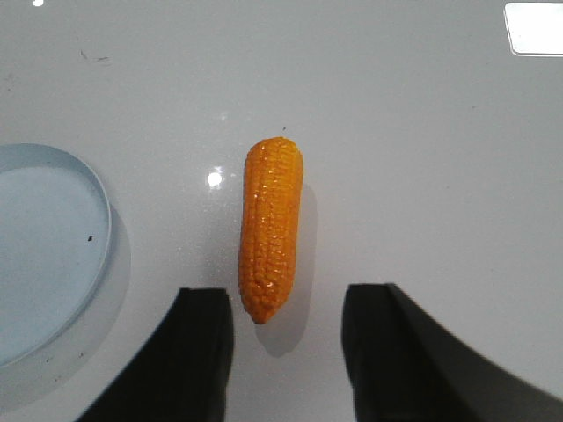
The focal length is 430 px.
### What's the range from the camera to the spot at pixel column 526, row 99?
38 centimetres

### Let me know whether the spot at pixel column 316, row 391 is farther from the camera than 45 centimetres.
Nope

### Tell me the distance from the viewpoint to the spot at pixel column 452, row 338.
9 centimetres

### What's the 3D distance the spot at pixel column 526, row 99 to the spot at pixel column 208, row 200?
29 centimetres

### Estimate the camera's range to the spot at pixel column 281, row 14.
45 centimetres

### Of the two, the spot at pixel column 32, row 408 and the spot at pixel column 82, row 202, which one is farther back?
The spot at pixel column 82, row 202

